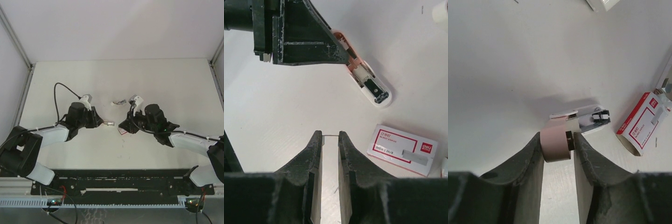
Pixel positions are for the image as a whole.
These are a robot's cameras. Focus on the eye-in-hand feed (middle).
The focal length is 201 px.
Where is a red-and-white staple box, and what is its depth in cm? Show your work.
Position in the image: (402, 150)
Edge pixels: (371, 139), (434, 159)
Span in the image = √((434 - 371)² + (159 - 139)²) = 66 px
Actual span ≈ 6.7 cm
Depth = focal length × actual span / span in the image = 201 × 6.7 / 66 = 20.4 cm
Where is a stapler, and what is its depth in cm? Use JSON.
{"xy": [367, 83], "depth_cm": 25.0}
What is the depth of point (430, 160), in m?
0.20
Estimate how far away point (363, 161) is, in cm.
9.0
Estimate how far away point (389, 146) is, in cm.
22.1
